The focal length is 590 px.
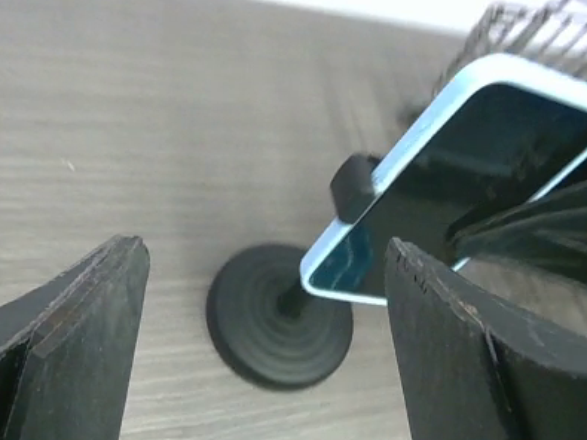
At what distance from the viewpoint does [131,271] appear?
13.6 cm

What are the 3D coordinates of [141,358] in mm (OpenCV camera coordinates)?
(-100, 91, 389)

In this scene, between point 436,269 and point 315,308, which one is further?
point 315,308

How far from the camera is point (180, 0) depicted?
56.4cm

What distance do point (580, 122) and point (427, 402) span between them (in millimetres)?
159

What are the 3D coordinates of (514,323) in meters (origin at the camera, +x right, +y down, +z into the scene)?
(0.035, 0.016, 0.094)

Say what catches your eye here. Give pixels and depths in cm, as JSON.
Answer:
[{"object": "phone", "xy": [470, 170], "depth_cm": 24.3}]

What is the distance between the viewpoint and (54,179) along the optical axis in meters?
0.424

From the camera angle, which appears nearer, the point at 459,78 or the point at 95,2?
the point at 459,78

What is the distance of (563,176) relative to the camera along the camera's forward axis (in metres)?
0.254

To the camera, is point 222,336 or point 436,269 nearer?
point 436,269

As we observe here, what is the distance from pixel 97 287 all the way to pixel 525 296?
0.510m

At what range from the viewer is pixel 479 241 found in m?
0.270

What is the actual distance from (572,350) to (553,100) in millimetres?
158

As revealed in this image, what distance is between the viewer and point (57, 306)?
3.84 inches

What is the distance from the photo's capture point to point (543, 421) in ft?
0.227

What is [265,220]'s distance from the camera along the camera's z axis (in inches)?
18.89

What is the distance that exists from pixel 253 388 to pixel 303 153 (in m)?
0.218
